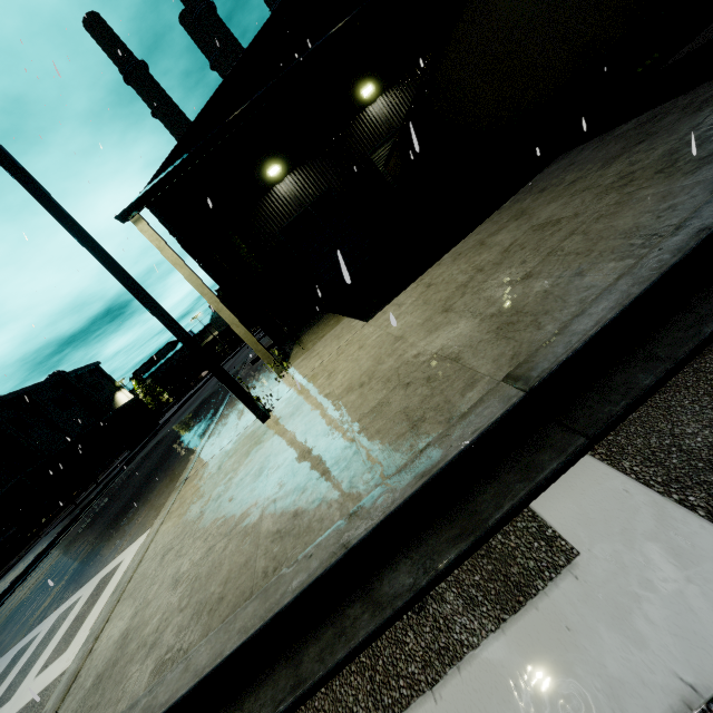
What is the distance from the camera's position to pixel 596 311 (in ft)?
8.38

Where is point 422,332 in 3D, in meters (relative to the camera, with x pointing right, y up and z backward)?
(0.88, 0.32, -4.75)

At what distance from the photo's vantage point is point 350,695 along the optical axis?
1899 mm

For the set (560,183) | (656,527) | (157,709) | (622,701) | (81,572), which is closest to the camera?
(622,701)

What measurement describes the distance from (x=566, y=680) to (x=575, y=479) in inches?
36.7

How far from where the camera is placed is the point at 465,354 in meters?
3.45

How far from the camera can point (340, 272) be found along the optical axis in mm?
15852

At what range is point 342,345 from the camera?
293 inches

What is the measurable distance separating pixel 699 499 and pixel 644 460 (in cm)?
29

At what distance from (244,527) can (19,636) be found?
8460mm

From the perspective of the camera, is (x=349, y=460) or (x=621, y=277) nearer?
(x=621, y=277)

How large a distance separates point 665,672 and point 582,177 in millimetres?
6065

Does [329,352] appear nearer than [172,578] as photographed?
No

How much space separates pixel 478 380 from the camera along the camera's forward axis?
2936 millimetres

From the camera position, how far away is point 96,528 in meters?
12.4

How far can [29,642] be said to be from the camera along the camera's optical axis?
271 inches

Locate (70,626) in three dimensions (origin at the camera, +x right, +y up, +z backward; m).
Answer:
(-4.77, -4.51, -5.95)

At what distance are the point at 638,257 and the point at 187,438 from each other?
15767 mm

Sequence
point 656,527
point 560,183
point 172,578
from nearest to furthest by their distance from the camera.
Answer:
point 656,527 < point 172,578 < point 560,183

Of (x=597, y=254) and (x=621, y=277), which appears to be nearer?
(x=621, y=277)

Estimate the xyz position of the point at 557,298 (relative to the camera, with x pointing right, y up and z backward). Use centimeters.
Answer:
(176, 51, -311)

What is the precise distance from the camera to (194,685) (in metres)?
2.35

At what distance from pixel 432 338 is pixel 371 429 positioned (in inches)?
58.0
